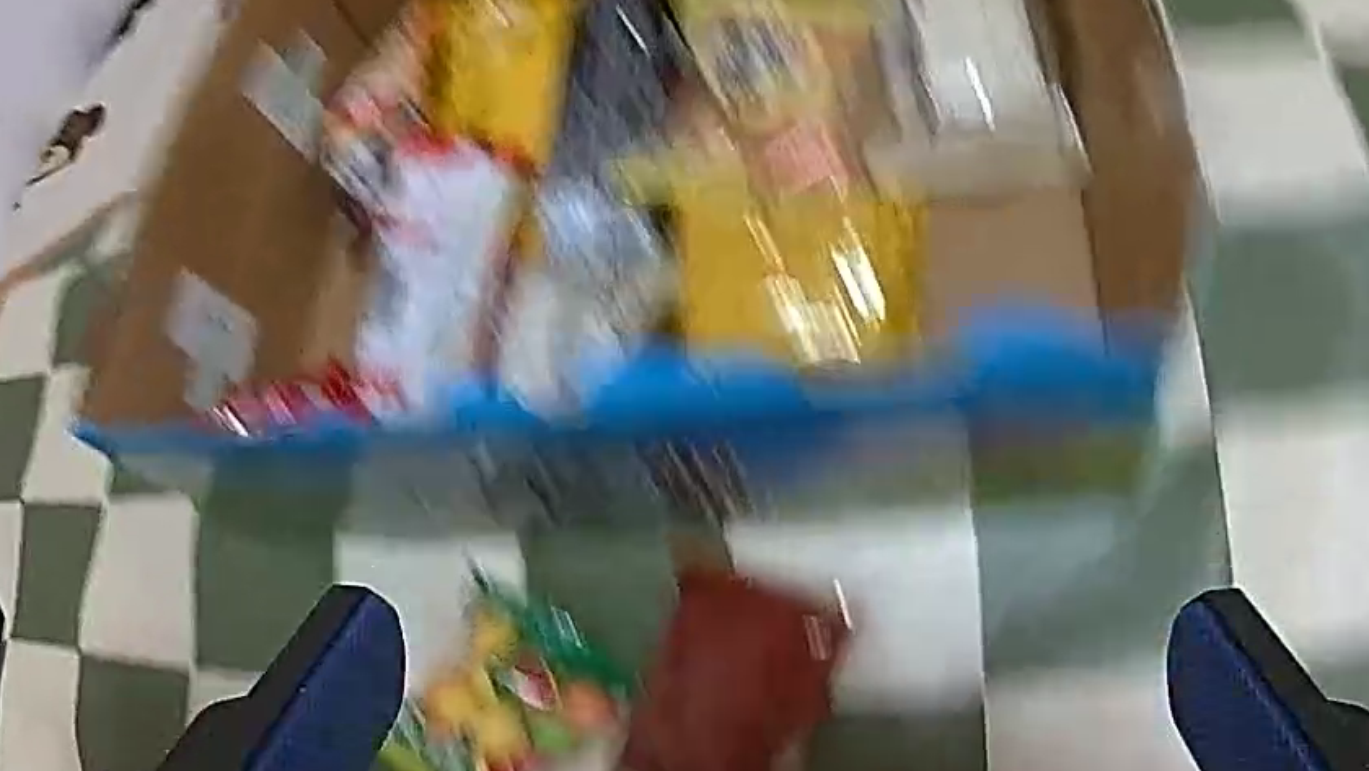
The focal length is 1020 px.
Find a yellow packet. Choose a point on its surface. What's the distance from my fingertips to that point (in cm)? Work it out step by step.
Where the fingertips would meet: pixel (789, 593), depth ≈ 12.9 cm
Yellow packet: pixel (810, 281), depth ≈ 32.4 cm
Forward = object depth - fingertip depth = 32.4 - 12.9 = 19.5 cm
Right of the fingertips ≈ 0.8 cm
Down from the fingertips ≈ -4.7 cm
Straight-line distance = √(forward² + right² + down²) = √(19.5² + 0.8² + (-4.7)²) = 20.1 cm
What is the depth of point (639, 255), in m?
0.346
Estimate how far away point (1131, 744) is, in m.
0.266
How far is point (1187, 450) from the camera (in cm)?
29.5
